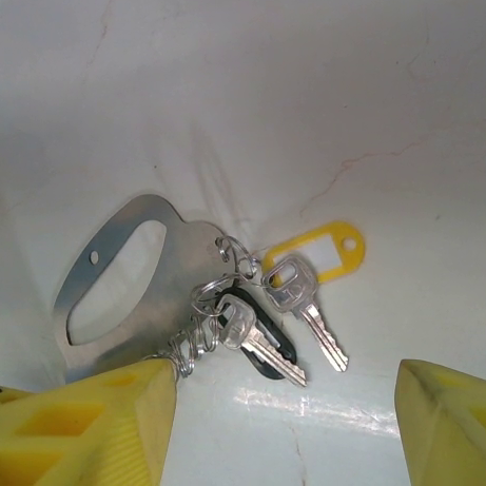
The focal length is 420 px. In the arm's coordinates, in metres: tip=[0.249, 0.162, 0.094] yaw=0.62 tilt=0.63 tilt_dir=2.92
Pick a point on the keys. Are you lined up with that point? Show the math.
Keys: pixel (288, 296)
Where the gripper would land if lowered straight down: (373, 314)
Offset right in the image ≈ -0.038 m
Offset up in the image ≈ 0.004 m
Image right, in the arm's axes = (cos(yaw), sin(yaw)) = (cos(0.62), sin(0.62)) = (0.814, 0.581)
Image up, in the arm's axes = (-sin(yaw), cos(yaw)) = (-0.581, 0.814)
Move = offset right * image right + offset up * image up = -0.038 * (0.814, 0.581) + 0.004 * (-0.581, 0.814) = (-0.033, -0.019) m
New position = tip + move = (0.249, 0.162) + (-0.033, -0.019) = (0.216, 0.143) m
Length of the move = sqrt((-0.033)^2 + (-0.019)^2) = 0.038 m
Lined up (within 0.02 m)? 0.038 >= 0.02, so no
